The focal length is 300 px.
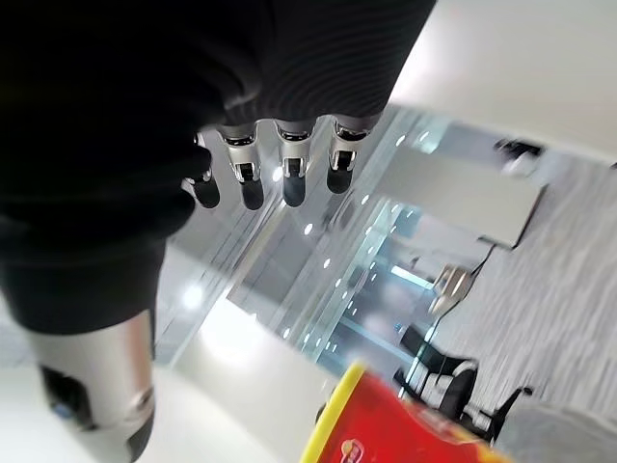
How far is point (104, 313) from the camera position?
60 mm

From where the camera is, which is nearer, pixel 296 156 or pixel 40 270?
pixel 40 270

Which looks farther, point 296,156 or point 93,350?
point 296,156

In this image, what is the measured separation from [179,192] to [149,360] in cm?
4.3

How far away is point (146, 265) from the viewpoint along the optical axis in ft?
0.200

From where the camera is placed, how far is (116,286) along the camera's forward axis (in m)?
0.059

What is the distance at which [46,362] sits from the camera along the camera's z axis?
0.061 meters

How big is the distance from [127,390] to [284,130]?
11.5 centimetres

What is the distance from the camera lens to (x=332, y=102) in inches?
3.18

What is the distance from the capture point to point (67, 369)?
62mm

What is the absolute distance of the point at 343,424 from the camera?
0.461 ft

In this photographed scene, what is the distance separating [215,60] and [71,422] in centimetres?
8.1

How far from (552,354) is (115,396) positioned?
2.683 m

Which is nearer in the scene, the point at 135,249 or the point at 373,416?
the point at 135,249

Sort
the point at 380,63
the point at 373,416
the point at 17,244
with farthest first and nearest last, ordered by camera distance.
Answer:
the point at 373,416
the point at 380,63
the point at 17,244

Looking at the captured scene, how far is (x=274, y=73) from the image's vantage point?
0.068 meters

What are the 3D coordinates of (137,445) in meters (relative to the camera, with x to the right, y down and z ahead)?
(-0.041, 0.052, 0.080)

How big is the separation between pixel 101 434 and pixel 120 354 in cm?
2.2

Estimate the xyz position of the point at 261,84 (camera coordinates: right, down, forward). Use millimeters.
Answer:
(-7, -35, 67)

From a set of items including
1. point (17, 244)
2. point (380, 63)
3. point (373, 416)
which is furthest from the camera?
point (373, 416)

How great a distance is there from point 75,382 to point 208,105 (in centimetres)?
6.2

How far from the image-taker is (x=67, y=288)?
55mm

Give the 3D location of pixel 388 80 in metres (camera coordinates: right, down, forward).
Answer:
(0.024, -0.042, 0.078)
